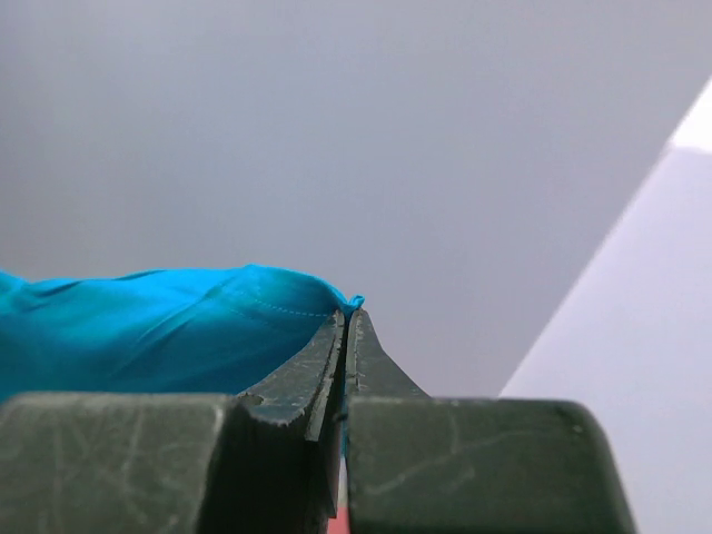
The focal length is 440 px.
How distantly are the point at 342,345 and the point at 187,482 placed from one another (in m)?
0.083

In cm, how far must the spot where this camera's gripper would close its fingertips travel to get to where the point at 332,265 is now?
63.6

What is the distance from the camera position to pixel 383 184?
715 millimetres

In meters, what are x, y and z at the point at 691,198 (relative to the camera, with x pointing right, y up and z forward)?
(0.418, 0.085, 0.554)

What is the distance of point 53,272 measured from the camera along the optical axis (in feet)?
2.954

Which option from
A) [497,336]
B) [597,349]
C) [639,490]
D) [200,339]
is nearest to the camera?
[200,339]

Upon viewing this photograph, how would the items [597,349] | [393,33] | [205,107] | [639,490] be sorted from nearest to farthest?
[639,490] → [597,349] → [393,33] → [205,107]

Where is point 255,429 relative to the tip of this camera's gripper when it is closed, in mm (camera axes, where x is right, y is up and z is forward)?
(-5, 3, -108)

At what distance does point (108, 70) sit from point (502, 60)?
639 millimetres

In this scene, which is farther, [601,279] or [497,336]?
[497,336]

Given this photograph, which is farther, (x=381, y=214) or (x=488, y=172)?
(x=381, y=214)

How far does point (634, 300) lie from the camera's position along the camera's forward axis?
565 millimetres

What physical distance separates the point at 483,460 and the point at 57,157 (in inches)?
38.98

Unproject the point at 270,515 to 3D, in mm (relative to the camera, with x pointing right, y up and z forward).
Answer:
(-11, -28, 49)

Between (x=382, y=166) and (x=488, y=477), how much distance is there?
2.287 ft

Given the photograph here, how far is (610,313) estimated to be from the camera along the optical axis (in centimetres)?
60.2

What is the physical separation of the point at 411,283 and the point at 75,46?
69.4 cm

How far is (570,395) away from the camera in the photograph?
0.604 m

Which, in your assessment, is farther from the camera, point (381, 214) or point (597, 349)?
point (381, 214)

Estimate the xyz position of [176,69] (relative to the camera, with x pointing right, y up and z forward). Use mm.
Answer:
(-308, 319, 709)

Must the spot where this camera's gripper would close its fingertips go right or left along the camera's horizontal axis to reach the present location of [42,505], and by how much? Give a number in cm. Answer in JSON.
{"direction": "left", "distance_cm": 1.7}

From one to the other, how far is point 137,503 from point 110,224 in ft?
3.081

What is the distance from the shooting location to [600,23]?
1.943 ft

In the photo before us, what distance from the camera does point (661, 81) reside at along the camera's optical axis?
60.1 centimetres

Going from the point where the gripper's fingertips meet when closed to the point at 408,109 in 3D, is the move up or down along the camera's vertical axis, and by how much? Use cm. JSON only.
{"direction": "up", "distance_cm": 25.6}

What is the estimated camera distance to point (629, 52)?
0.597m

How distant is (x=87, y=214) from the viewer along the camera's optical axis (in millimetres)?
837
